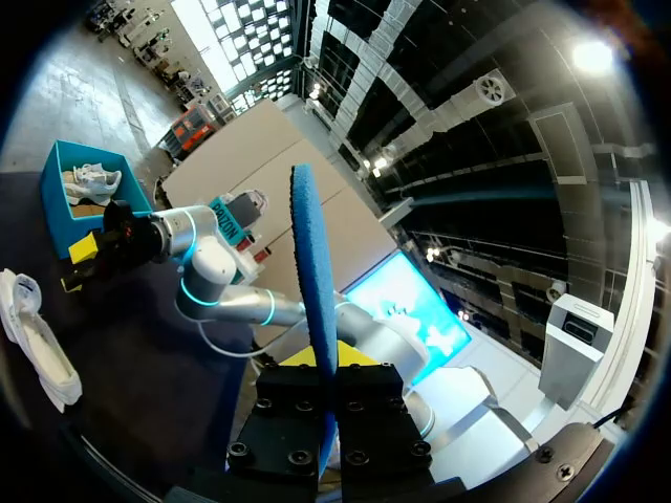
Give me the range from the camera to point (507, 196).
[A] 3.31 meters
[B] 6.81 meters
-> [A] 3.31 meters
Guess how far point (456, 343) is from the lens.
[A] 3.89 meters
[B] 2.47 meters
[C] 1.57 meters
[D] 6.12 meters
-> [C] 1.57 meters
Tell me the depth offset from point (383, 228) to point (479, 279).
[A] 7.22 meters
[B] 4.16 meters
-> [B] 4.16 meters
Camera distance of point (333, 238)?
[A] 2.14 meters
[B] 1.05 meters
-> [A] 2.14 meters
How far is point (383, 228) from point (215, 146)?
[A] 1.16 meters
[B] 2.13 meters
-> [B] 2.13 meters
